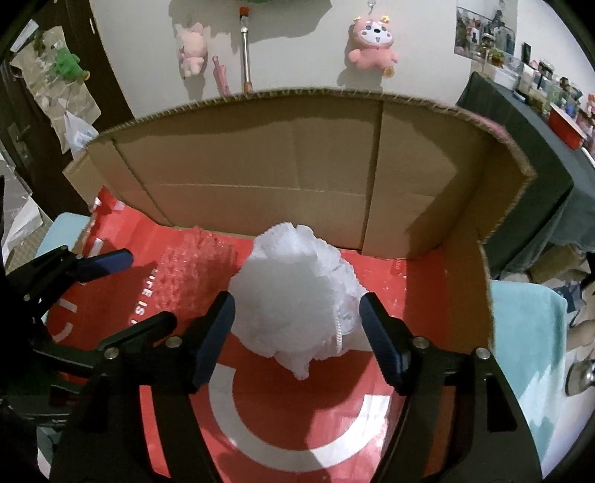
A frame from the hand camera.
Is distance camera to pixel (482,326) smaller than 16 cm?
Yes

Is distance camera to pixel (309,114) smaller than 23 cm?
Yes

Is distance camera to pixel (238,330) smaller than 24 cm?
Yes

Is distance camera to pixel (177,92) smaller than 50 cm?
No

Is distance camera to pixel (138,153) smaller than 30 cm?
Yes

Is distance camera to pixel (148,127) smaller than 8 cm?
No

